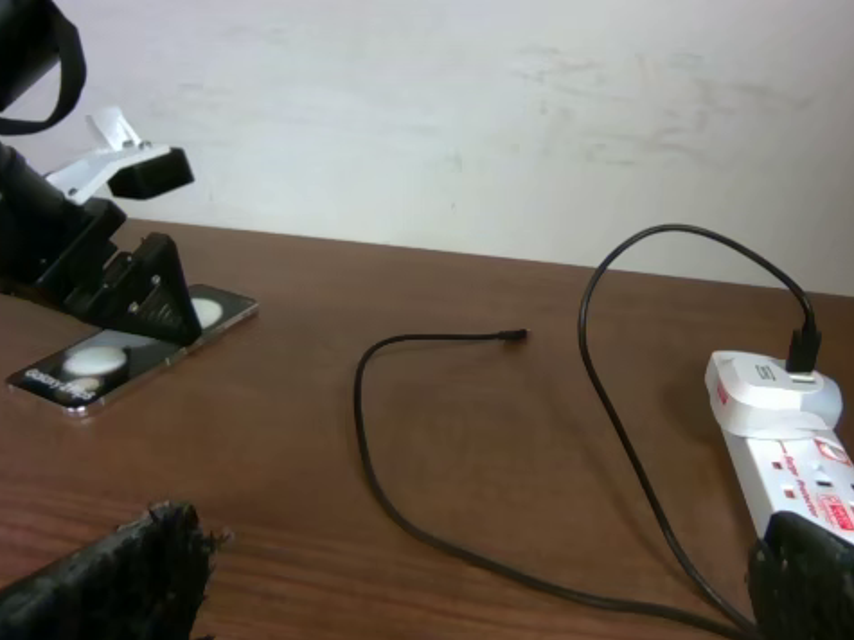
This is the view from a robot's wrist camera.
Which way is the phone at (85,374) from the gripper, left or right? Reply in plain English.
To line up with the phone at (85,374), the gripper must shift left.
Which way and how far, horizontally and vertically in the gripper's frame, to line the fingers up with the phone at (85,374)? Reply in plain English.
Aligning the claw with the phone at (85,374) in the gripper's frame takes 0.275 m to the left and 0.125 m down.
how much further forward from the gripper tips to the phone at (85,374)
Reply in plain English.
For the fingertips to be even with the phone at (85,374), the arm must advance 0.270 m.
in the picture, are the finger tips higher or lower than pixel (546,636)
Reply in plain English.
The finger tips are higher in the picture.
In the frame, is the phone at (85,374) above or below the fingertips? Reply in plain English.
The phone at (85,374) appears above the fingertips in the frame.
